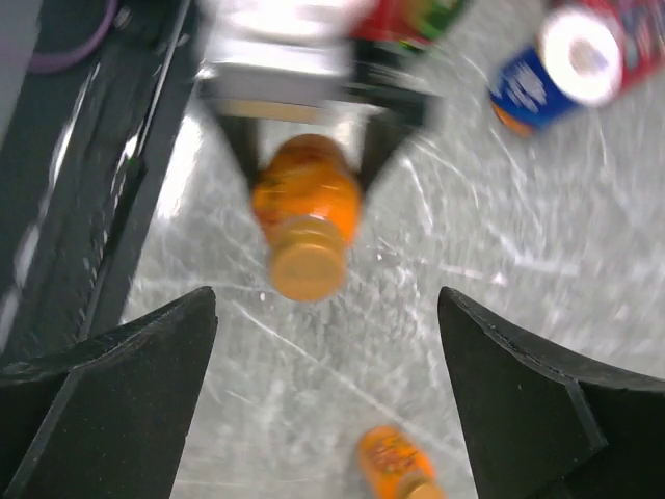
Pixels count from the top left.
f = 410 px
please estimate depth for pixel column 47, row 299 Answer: 15.8 inches
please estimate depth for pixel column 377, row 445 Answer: 16.7 inches
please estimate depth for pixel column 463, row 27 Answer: 21.2 inches
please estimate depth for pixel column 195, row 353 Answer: 5.1 inches
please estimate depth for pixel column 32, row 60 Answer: 16.3 inches
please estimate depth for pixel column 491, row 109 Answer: 21.1 inches
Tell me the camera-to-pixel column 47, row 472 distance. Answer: 2.7 inches
